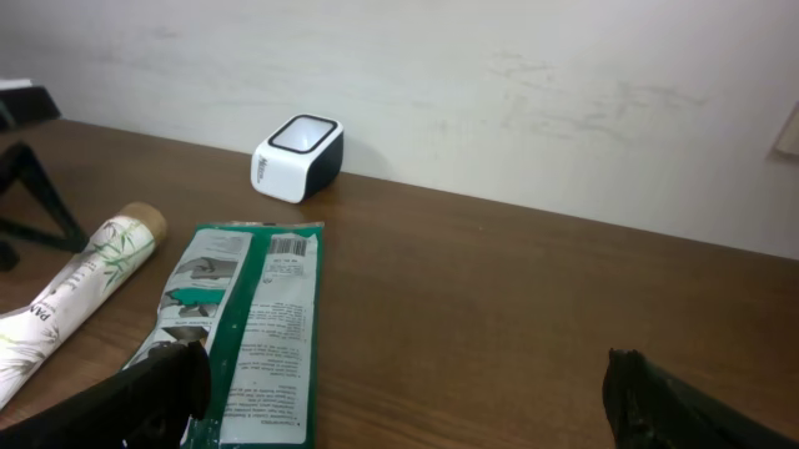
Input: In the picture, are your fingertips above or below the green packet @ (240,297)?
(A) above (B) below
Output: B
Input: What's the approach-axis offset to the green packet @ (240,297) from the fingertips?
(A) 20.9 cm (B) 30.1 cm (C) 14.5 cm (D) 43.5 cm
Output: A
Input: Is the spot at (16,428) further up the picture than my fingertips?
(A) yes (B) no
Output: B
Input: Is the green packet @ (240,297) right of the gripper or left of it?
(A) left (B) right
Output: A
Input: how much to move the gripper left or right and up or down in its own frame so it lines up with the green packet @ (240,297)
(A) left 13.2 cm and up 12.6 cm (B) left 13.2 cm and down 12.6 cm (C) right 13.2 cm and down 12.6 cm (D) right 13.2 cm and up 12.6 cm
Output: B
